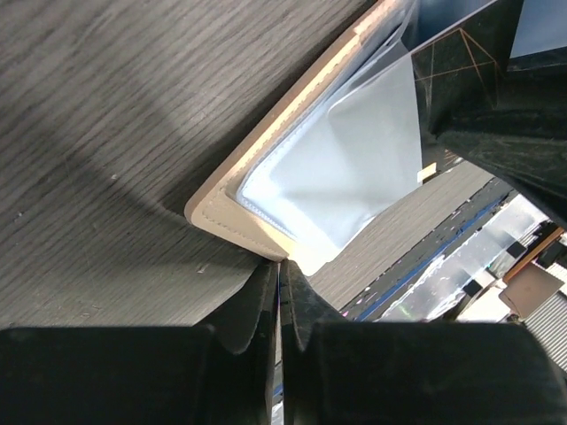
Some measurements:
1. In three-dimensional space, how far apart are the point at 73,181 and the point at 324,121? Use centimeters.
6.1 cm
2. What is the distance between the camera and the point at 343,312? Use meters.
0.286 m
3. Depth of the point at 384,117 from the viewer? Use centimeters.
11.5 cm
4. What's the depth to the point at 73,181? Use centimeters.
7.3 cm
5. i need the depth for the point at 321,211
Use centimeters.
13.5 cm
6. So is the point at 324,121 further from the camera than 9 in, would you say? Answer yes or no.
no
